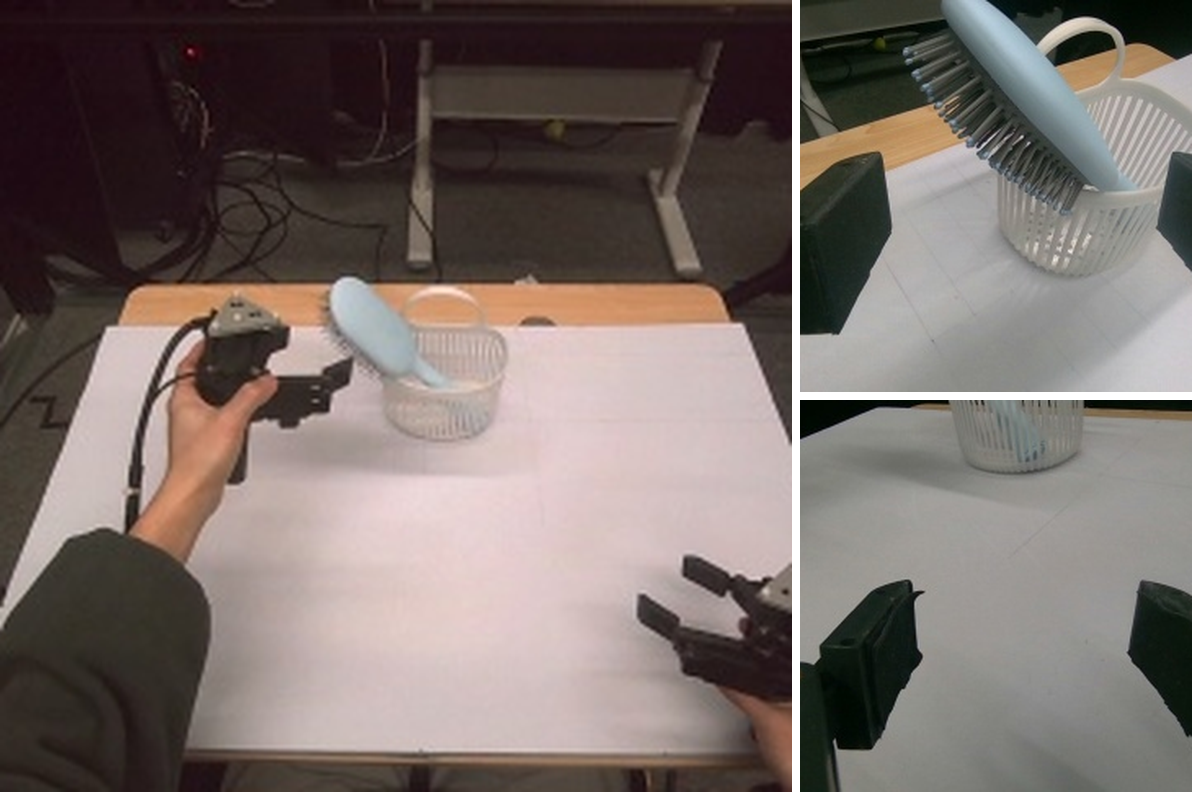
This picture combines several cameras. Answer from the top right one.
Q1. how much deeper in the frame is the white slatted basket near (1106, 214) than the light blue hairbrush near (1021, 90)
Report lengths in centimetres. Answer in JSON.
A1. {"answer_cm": 8.1}

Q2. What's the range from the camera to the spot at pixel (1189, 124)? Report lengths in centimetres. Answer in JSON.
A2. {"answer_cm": 23.9}

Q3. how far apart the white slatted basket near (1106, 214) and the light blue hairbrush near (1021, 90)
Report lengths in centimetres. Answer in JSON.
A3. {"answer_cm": 10.5}

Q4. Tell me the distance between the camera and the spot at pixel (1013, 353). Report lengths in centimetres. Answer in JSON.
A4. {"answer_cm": 21.4}

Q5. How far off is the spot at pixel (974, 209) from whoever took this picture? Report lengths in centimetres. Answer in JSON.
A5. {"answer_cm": 28.9}

